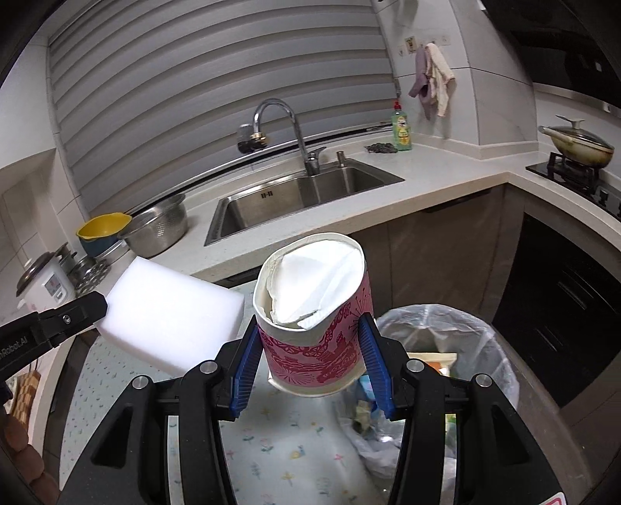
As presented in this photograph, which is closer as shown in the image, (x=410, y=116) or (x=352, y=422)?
(x=352, y=422)

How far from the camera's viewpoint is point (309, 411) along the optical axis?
0.256 metres

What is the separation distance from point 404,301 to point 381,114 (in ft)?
2.873

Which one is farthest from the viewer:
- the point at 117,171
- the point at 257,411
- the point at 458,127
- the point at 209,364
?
the point at 117,171

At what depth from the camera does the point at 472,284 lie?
815mm

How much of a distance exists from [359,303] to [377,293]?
23.60 inches

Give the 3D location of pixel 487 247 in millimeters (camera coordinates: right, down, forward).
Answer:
(654, -52, 726)

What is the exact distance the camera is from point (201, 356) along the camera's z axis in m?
0.125

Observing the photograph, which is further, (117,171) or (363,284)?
(117,171)

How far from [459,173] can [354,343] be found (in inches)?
28.13

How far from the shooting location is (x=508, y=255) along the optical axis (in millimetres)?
694

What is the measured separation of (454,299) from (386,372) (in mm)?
926

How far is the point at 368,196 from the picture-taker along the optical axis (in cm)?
57.5

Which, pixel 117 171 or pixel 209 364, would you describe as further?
pixel 117 171

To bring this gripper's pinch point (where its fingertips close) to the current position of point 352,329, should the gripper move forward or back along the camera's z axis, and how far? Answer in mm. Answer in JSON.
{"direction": "back", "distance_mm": 26}

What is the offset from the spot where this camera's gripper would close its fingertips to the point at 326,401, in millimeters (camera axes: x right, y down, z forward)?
(17, 138, 134)

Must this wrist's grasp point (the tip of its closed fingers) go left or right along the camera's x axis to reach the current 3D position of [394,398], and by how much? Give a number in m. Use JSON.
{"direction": "right", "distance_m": 0.024}

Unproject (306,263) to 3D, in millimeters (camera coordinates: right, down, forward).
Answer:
(-3, 1, 106)

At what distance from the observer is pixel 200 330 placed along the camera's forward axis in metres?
0.135

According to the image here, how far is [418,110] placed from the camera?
0.861 metres

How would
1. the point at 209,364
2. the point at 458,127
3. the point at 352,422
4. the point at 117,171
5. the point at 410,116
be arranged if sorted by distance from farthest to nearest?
1. the point at 410,116
2. the point at 117,171
3. the point at 458,127
4. the point at 352,422
5. the point at 209,364

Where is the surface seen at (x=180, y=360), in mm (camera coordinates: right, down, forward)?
(-79, 59, 120)

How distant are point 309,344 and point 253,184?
96.1cm

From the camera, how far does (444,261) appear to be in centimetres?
68.8

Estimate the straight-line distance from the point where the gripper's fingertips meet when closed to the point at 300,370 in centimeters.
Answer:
3.0

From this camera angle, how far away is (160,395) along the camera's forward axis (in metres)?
0.061

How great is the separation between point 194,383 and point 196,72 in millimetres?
1106
